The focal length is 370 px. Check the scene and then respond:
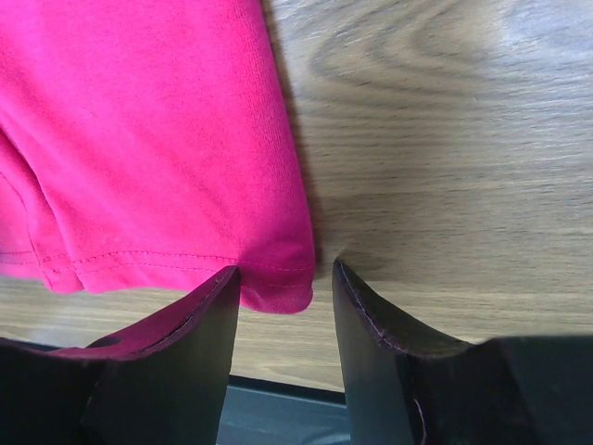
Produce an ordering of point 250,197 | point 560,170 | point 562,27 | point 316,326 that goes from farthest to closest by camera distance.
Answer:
point 316,326, point 250,197, point 560,170, point 562,27

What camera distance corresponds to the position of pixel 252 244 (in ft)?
0.48

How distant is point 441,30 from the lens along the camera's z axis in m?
0.09

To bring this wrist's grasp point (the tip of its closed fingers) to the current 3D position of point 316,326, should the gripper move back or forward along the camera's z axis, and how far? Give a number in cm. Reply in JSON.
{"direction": "forward", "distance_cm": 3.7}

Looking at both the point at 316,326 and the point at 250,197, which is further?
the point at 316,326

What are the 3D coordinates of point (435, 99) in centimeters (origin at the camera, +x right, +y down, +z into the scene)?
(3.7, -3.4, 10.0)

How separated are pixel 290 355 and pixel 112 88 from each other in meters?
0.16

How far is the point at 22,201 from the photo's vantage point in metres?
0.17

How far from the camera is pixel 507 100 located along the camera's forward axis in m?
0.10

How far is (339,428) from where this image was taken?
247mm

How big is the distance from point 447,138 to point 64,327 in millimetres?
296

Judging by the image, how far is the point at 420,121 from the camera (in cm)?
10.5

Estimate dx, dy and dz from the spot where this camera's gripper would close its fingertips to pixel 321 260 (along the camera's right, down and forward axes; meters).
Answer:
(0.015, -0.004, 0.004)

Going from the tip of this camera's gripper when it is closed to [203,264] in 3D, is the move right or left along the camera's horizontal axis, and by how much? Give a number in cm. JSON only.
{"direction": "left", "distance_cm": 3.7}

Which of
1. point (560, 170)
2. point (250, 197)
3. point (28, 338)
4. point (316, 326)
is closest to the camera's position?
point (560, 170)

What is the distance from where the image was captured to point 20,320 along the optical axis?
0.29m

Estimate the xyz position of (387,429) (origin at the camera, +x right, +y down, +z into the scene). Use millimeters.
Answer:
(17, 38, 67)

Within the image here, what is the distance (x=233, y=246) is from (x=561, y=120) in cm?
11.7

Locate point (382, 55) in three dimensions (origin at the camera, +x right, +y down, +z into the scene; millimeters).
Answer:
(22, -45, 96)

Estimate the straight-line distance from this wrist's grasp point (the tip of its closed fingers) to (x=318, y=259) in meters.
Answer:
0.01

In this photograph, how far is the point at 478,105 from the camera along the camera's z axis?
0.320 ft

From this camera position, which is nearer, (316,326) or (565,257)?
(565,257)

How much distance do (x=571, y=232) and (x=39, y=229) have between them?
0.22 m

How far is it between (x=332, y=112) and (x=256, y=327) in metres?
0.13

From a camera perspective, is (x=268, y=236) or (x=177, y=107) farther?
(x=268, y=236)

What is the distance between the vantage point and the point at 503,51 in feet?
0.29

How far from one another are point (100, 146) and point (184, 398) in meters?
0.10
